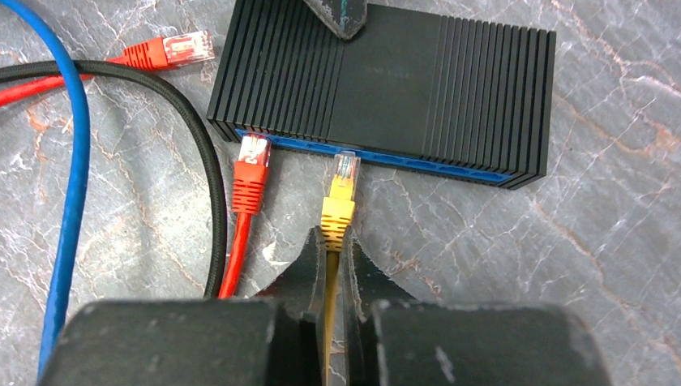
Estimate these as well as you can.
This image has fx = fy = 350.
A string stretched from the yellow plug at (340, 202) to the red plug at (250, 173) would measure 4.0 cm.
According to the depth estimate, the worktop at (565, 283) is 15.8 cm from the camera.
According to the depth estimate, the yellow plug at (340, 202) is 14.4 cm from the camera.
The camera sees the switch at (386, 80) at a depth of 14.6 cm.
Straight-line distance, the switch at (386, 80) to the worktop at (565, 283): 12.2 cm.
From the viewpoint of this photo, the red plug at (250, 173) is 14.9 cm away.
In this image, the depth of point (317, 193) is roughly 16.4 cm.
